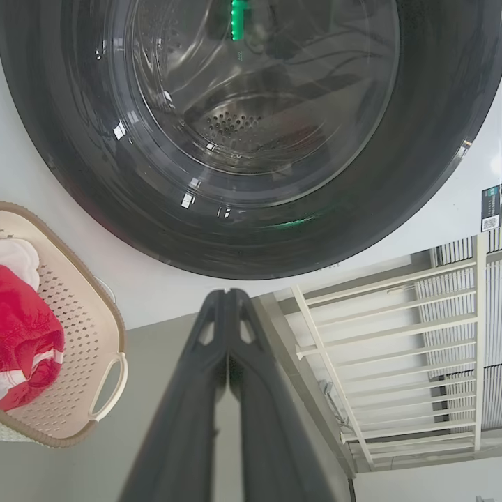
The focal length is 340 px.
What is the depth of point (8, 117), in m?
0.40
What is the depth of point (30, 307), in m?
0.42
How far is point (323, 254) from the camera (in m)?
0.43
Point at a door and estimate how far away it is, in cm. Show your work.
Position in the image: (450, 140)
Edge pixels: (31, 140), (475, 140)
Apparent size = 475 − 31 = 444 px
Real size ≈ 47.8 cm
Depth = focal length × real size ÷ apparent size = 340 × 47.8 ÷ 444 = 36.6 cm
